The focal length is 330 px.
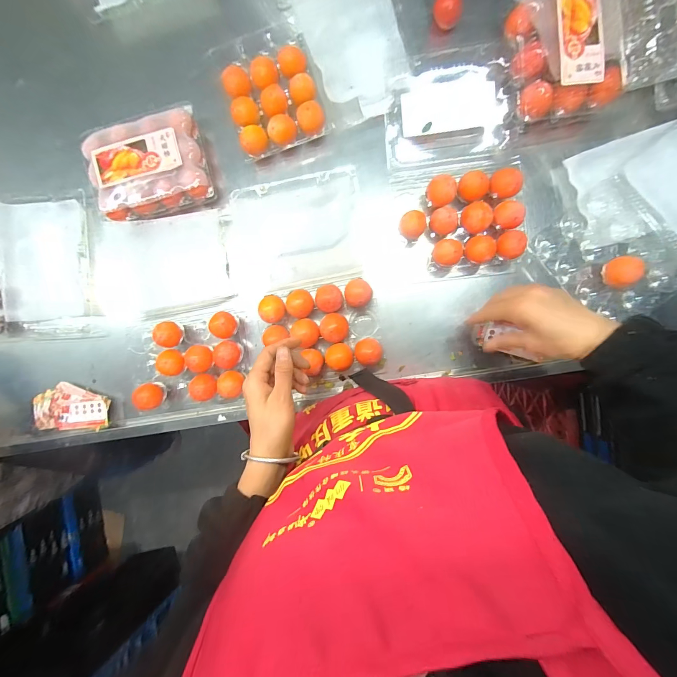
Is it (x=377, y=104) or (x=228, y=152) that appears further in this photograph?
(x=228, y=152)

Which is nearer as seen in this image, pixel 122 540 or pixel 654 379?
pixel 654 379

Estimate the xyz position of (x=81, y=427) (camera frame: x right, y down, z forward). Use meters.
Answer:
(-0.437, 0.152, 0.553)

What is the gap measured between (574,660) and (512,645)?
0.020 m

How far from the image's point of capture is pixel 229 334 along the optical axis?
1.689 ft

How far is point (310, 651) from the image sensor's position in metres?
0.141

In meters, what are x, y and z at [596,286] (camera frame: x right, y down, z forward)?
(0.391, -0.080, 0.495)

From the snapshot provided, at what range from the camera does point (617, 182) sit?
478mm

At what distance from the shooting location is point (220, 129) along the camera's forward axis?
586 mm

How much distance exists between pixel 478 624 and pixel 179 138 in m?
0.636

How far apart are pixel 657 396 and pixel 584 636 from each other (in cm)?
27.0

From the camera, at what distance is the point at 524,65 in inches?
17.85

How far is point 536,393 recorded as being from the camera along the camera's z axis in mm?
872

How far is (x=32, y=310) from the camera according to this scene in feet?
1.887

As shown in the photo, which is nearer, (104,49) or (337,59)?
(337,59)

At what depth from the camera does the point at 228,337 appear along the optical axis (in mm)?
518

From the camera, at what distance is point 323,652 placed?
13.9 cm

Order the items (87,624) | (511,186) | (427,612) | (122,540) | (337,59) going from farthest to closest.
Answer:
(122,540)
(87,624)
(337,59)
(511,186)
(427,612)

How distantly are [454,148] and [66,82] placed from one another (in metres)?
0.689

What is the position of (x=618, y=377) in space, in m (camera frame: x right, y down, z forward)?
(0.276, 0.039, 0.321)

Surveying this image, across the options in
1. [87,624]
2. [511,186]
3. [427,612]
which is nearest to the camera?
[427,612]

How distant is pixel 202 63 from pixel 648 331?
772 millimetres

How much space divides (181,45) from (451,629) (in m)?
0.842
